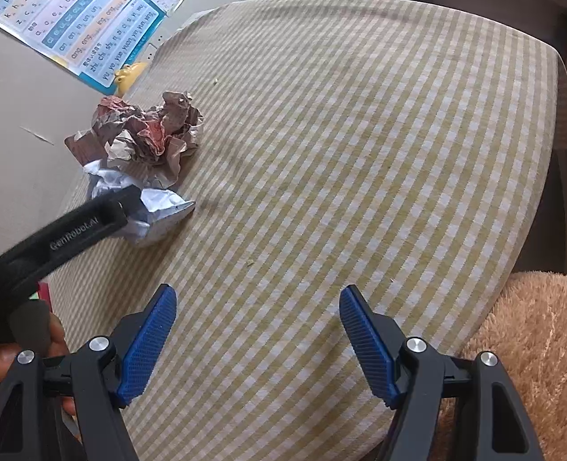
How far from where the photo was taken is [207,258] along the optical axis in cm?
18.0

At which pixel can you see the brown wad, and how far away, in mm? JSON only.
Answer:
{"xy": [146, 133], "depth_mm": 176}

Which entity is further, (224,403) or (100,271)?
(100,271)

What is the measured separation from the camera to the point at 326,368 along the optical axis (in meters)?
0.123

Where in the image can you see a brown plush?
(549,344)

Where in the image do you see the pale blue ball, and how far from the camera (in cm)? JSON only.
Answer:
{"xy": [155, 209], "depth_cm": 18.4}

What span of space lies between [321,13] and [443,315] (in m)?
0.270

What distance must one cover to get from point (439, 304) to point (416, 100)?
0.381 ft

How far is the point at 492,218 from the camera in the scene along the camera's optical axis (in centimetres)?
10.5

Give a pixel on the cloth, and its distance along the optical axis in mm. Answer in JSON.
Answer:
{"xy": [348, 142], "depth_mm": 156}

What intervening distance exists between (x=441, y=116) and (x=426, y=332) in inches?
4.55

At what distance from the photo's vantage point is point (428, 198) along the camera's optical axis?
12.4cm

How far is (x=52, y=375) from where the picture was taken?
53 mm

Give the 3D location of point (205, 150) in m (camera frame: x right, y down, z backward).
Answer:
(-0.065, -0.067, -0.217)

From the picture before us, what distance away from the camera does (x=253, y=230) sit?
0.169 m

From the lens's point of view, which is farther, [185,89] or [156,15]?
[156,15]

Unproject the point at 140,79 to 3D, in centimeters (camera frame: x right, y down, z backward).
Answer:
(-23.3, -25.2, -36.2)

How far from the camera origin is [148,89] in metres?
0.328

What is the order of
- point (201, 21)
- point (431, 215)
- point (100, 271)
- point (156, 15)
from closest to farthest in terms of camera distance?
point (431, 215)
point (100, 271)
point (201, 21)
point (156, 15)

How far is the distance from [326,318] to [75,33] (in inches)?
34.54

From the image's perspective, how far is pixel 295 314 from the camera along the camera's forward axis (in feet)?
0.463
